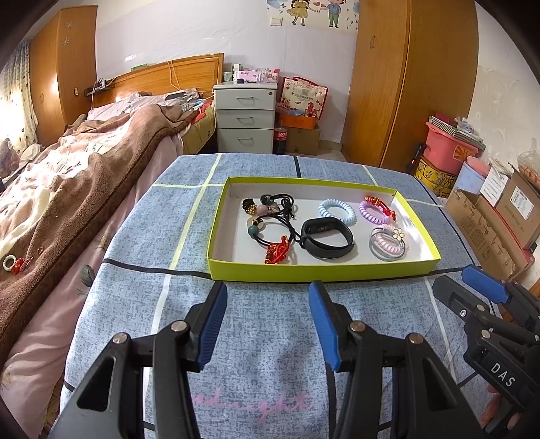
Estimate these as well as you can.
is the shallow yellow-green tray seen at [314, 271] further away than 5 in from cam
Yes.
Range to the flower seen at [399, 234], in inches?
Depth: 9.1 in.
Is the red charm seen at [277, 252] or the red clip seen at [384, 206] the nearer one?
That's the red charm.
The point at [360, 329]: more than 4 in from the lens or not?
No.
